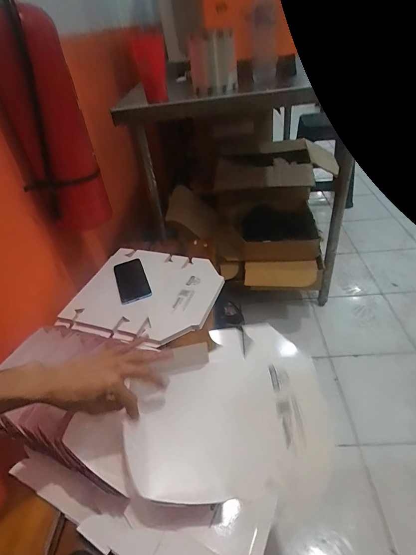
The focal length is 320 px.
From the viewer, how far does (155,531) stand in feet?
1.365

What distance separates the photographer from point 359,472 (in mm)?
801

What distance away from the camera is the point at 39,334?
63.7 centimetres

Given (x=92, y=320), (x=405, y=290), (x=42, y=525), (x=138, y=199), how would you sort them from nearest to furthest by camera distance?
(x=42, y=525) → (x=92, y=320) → (x=138, y=199) → (x=405, y=290)

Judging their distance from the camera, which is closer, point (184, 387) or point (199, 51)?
point (184, 387)

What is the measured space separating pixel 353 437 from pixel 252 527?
2.162 feet

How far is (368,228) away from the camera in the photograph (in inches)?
65.18

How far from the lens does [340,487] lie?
789 millimetres

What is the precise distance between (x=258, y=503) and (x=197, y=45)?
36.94 inches

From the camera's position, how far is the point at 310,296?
4.442ft

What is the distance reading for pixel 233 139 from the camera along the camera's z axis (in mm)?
1669

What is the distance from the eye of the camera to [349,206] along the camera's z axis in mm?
1813

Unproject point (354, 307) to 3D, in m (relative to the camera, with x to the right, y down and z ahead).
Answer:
(0.597, 0.123, 1.297)

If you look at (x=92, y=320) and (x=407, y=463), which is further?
(x=407, y=463)

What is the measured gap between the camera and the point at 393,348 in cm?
113.3

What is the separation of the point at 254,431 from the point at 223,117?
145.0 centimetres

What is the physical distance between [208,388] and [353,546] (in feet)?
1.945

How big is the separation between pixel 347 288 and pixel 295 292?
243mm

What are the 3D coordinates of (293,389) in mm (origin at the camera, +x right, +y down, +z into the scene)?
(141, 186, 527)

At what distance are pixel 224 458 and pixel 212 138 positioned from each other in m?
1.533

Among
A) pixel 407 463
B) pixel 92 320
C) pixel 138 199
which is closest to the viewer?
pixel 92 320

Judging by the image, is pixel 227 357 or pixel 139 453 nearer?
pixel 139 453

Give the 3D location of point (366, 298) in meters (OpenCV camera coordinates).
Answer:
(0.661, 0.089, 1.329)
